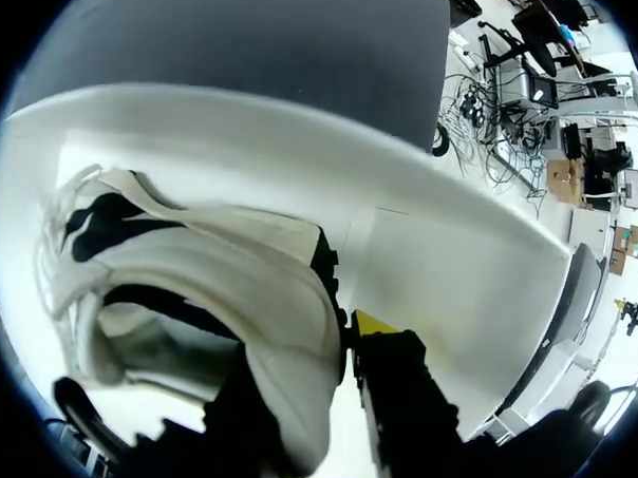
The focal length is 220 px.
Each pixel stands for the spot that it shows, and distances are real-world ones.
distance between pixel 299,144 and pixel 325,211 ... 5.3 centimetres.
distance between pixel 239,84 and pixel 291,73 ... 4.2 centimetres.
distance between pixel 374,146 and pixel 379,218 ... 5.7 centimetres.
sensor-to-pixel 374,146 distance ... 15.7 centimetres.
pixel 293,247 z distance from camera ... 12.2 centimetres.
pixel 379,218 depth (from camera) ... 15.7 centimetres.
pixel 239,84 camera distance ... 13.4 centimetres.
